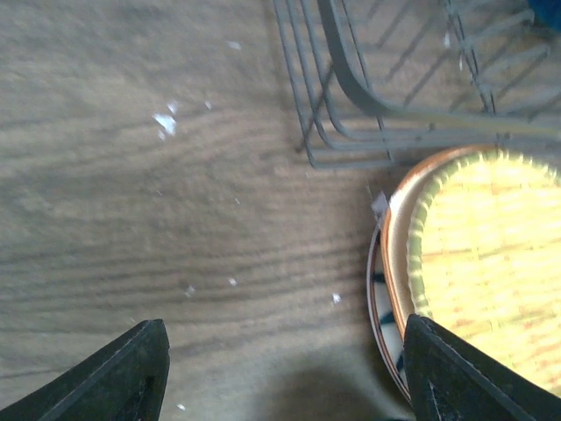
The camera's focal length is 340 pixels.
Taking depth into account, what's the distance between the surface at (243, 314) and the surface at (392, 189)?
I get 14.4 centimetres.
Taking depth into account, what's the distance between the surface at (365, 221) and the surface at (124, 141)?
I get 17.4 centimetres.
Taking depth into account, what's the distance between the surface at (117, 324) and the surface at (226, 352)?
I get 6.4 centimetres.
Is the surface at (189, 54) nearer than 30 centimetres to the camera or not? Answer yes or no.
Yes
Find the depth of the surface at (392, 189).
Roughly 26.2 centimetres.
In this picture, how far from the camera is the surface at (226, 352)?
Maybe 20.1 centimetres.
